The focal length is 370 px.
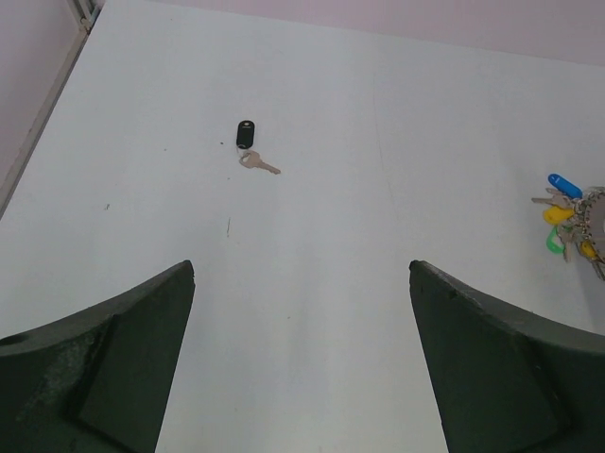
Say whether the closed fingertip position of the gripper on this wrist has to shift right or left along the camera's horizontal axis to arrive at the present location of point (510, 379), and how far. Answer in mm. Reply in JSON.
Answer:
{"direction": "right", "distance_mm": 46}

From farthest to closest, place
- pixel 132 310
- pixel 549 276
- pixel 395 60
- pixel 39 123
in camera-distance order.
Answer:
pixel 395 60
pixel 39 123
pixel 549 276
pixel 132 310

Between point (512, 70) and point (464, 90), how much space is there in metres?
0.11

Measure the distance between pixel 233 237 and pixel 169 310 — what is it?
0.983 ft

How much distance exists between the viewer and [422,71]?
0.59 meters

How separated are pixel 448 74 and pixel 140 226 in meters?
0.52

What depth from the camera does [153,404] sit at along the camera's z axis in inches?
4.33

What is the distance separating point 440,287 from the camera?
0.12 m

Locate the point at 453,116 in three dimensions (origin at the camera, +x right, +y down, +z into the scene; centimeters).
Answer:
(22.1, -16.9, 54.9)

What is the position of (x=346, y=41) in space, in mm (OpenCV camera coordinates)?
(66, -307, 598)

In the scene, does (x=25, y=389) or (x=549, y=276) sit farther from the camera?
(x=549, y=276)

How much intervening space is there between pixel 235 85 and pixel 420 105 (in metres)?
0.27

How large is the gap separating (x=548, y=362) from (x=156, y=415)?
0.350 feet

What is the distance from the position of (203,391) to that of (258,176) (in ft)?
0.82

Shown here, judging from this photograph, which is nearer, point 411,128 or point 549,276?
point 549,276

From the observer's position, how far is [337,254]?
1.396 ft

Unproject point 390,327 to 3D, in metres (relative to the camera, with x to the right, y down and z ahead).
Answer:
(0.091, 0.104, 0.394)

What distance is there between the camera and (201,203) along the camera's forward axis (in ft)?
1.43

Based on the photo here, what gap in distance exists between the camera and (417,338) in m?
0.39

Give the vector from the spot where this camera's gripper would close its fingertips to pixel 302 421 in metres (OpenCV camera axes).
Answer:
(-0.002, 0.162, 0.194)

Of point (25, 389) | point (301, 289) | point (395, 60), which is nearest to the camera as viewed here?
point (25, 389)

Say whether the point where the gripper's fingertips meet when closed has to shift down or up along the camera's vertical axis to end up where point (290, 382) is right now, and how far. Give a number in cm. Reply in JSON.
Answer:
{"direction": "down", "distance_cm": 13.1}

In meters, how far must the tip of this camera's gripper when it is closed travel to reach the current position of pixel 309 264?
0.27

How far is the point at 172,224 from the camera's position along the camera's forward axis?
418 mm

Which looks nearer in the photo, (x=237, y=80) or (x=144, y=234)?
(x=144, y=234)

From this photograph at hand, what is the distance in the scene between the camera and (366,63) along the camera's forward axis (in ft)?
1.90

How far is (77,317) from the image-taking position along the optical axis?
9.3cm
